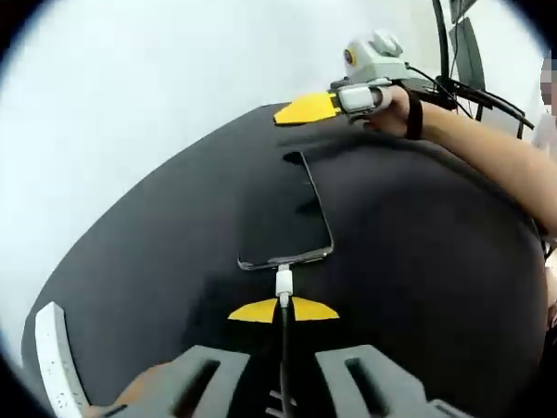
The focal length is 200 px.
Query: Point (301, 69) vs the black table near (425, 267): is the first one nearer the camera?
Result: No
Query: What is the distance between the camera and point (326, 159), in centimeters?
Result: ~24.8 cm
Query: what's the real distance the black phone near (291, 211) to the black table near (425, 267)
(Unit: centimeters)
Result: ~12.9 cm
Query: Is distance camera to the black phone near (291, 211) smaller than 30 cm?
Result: Yes
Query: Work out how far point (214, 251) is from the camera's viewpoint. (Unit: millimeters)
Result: ~169 mm
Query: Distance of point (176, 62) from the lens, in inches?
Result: ~12.6 in
